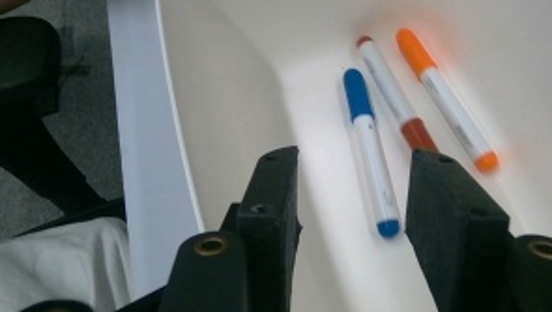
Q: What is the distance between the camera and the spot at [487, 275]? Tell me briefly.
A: Approximately 2.9 inches.
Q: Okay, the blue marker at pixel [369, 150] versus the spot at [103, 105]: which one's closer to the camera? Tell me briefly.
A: The closer one is the blue marker at pixel [369, 150].
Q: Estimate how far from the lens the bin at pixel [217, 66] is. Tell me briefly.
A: Close to 10.5 inches.
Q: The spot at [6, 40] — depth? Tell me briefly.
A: Estimated at 15.2 inches.
